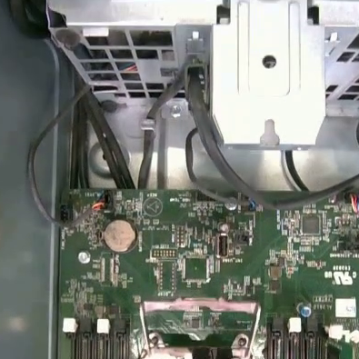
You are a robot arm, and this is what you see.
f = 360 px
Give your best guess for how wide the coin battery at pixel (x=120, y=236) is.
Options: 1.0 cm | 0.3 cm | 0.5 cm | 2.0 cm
2.0 cm
